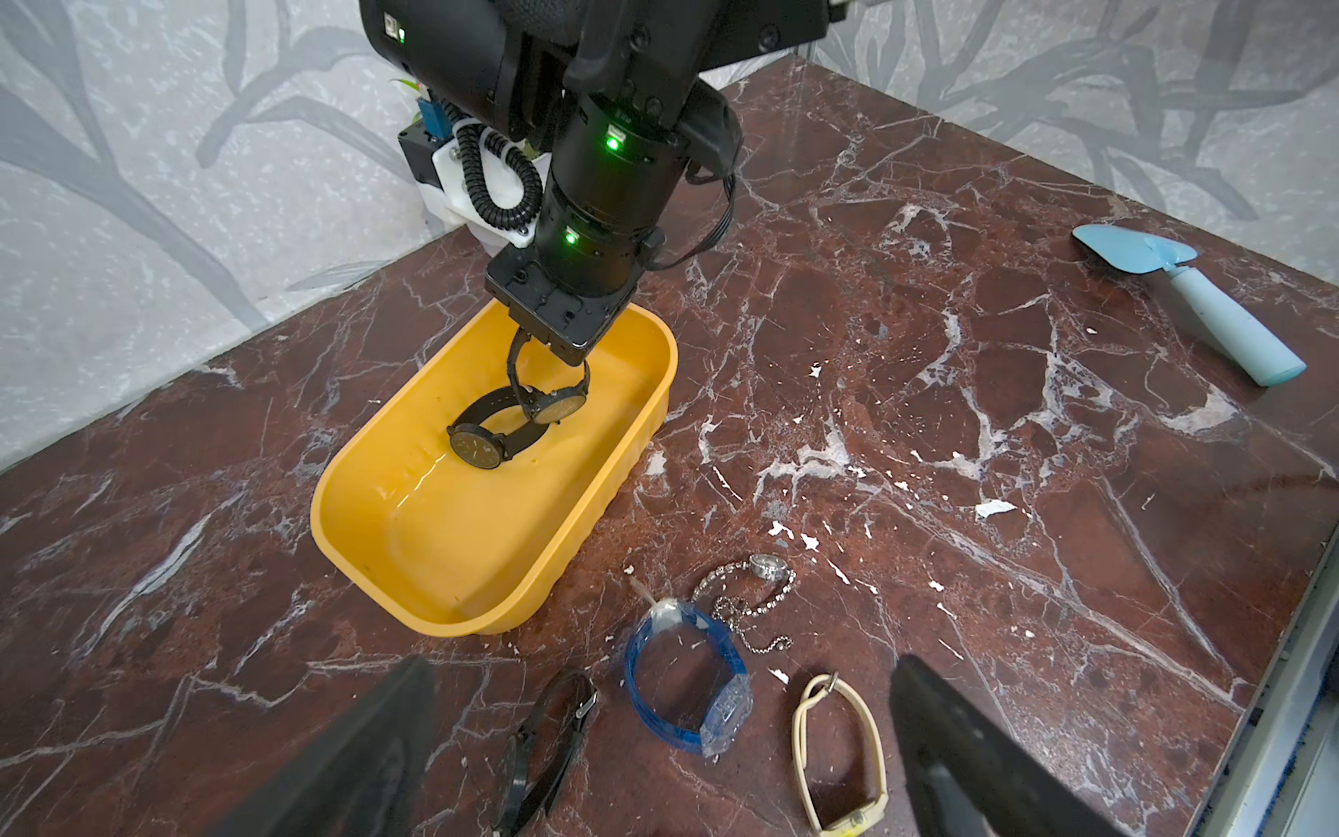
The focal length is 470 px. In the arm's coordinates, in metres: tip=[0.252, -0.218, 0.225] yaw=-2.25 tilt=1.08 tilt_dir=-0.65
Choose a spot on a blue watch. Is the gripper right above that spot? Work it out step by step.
Blue watch: pixel (685, 682)
Going straight down, the gripper lands at: (685, 734)
Gap right in the image ≈ 0.001 m
Gap up in the image ≈ 0.026 m
Image right, in the arm's axes = (cos(yaw), sin(yaw)) = (cos(-2.25), sin(-2.25)) = (-0.628, -0.778)
Image up, in the arm's axes = (-sin(yaw), cos(yaw)) = (0.778, -0.628)
Move = gap right · image right + gap up · image up = 0.001 · (-0.628, -0.778) + 0.026 · (0.778, -0.628) = (0.020, -0.017) m
Target = tip + move = (0.252, -0.218) + (0.020, -0.017) = (0.272, -0.235) m
Distance to move = √(0.020² + (-0.017)²) = 0.026 m
Lined up (within 0.02 m)? 0.026 ≥ 0.02, so no
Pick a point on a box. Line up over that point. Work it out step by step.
Box: pixel (480, 549)
Going straight down, the gripper lands at: (685, 734)
Gap right in the image ≈ -0.144 m
Gap up in the image ≈ 0.105 m
Image right, in the arm's axes = (cos(yaw), sin(yaw)) = (cos(-2.25), sin(-2.25)) = (-0.628, -0.778)
Image up, in the arm's axes = (-sin(yaw), cos(yaw)) = (0.778, -0.628)
Move = gap right · image right + gap up · image up = -0.144 · (-0.628, -0.778) + 0.105 · (0.778, -0.628) = (0.172, 0.046) m
Target = tip + move = (0.252, -0.218) + (0.172, 0.046) = (0.424, -0.172) m
Distance to move = √(0.172² + 0.046²) = 0.178 m
Lined up before the move (within 0.02 m)? 0.178 ≥ 0.02, so no
